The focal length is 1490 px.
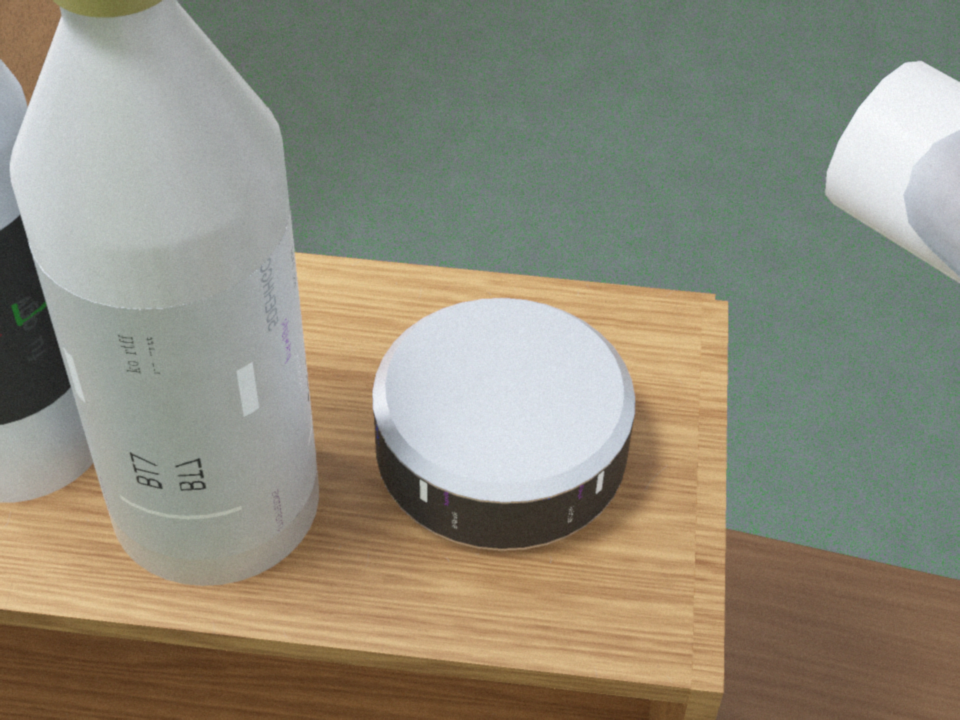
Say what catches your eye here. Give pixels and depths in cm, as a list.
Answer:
- can (502, 423): 46.9 cm

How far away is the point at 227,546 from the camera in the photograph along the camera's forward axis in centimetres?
45.5

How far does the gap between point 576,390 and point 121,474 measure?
145mm

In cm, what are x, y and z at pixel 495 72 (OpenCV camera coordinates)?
(2.5, -47.3, 244.4)

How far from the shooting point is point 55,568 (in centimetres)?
47.2

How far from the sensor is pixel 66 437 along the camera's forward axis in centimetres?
47.9

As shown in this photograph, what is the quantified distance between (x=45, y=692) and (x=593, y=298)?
0.27m

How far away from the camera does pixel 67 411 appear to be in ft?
1.55

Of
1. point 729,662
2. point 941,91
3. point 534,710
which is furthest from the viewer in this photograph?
point 729,662

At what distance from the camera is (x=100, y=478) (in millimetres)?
452

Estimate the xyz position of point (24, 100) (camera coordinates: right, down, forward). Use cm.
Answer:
(-12.5, -7.1, 40.8)

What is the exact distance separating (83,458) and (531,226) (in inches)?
68.73

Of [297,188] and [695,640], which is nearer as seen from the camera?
[695,640]

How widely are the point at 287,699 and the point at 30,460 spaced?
0.587ft

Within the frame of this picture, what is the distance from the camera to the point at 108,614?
46.2 cm

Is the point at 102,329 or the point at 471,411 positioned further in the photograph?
the point at 471,411

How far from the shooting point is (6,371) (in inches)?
17.44

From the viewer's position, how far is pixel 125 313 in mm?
373
